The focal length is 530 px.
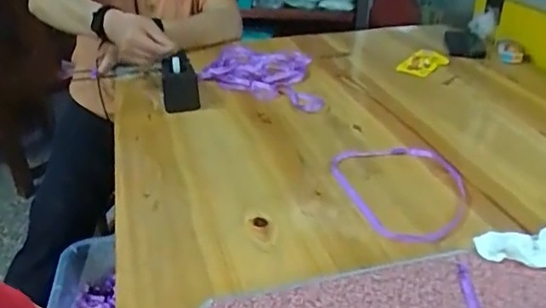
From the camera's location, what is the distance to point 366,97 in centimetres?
100.2

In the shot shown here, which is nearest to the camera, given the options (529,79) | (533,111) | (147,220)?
(147,220)

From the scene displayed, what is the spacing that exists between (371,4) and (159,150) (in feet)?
6.929

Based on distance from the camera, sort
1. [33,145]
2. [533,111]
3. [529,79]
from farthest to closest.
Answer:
[33,145], [529,79], [533,111]

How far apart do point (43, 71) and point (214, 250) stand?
161.9 centimetres

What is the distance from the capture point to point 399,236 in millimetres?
615

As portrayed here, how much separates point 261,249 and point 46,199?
974mm

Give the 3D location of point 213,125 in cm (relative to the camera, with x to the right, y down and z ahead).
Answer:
(-10.2, -4.8, 89.4)

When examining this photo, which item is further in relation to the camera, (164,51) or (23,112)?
(23,112)

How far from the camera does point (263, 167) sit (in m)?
0.780

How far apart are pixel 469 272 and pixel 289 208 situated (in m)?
0.237

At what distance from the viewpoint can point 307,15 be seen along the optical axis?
2454 millimetres

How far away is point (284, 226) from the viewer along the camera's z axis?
0.642 metres

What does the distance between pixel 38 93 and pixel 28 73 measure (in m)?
0.084

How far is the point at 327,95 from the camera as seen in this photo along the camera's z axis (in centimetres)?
102.4

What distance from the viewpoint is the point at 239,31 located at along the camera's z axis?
140.2 cm

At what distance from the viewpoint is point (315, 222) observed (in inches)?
25.62

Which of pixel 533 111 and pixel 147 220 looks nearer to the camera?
pixel 147 220

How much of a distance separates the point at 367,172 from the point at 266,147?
17.0cm

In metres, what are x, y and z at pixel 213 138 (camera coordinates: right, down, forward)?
(-0.096, -0.025, 0.855)

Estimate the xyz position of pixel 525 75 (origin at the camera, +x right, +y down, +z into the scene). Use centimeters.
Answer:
(49.0, -15.3, 102.6)

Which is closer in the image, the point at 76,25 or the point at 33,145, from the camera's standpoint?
the point at 76,25

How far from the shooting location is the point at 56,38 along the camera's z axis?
6.460ft
